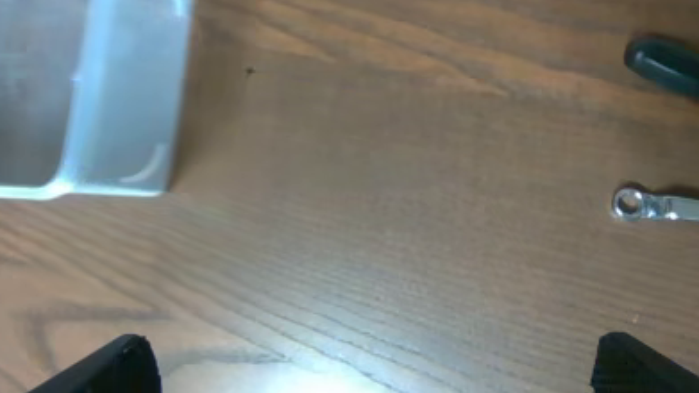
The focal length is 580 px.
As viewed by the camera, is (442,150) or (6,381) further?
(6,381)

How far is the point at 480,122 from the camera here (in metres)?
0.326

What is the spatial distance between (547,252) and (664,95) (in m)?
0.103

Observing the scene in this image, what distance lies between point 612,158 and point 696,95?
0.051m

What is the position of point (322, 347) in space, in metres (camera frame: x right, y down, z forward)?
(-0.015, 0.086, 0.338)

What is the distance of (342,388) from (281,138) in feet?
0.498

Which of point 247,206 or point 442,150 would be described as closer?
point 442,150

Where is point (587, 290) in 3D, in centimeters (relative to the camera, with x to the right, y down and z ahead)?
(12.3, 4.9, 29.9)

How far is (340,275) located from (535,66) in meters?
0.163

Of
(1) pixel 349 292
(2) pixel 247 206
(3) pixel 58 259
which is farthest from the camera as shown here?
(3) pixel 58 259

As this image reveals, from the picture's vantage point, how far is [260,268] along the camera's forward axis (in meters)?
0.355

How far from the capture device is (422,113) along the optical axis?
33.6cm

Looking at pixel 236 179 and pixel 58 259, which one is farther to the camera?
pixel 58 259

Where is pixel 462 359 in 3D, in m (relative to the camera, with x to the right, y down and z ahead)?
(0.061, 0.088, 0.314)

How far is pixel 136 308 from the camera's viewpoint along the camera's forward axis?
1.240ft

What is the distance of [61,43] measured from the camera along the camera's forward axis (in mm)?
417

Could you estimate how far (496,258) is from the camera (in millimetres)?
315

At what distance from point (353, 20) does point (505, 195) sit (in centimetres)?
14.2

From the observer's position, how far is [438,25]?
1.113ft

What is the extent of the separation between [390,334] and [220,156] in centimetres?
15.4

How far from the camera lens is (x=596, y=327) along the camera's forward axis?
296 mm

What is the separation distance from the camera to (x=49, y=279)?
0.401 metres

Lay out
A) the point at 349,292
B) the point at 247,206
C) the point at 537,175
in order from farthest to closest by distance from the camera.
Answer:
the point at 247,206, the point at 349,292, the point at 537,175
